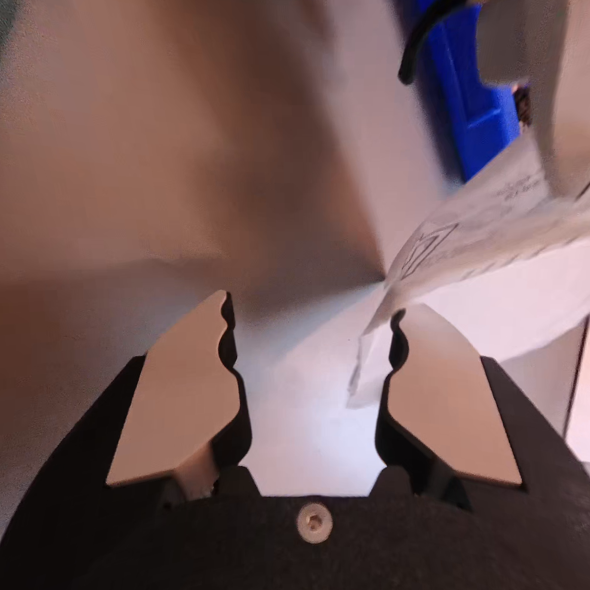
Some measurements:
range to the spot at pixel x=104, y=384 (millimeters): 155
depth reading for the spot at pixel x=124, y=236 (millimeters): 159
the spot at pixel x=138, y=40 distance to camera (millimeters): 161
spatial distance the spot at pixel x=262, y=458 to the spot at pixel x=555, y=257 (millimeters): 180
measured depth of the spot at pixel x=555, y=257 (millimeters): 70
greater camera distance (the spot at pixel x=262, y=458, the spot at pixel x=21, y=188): spot at pixel x=262, y=458
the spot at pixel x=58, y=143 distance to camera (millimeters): 150
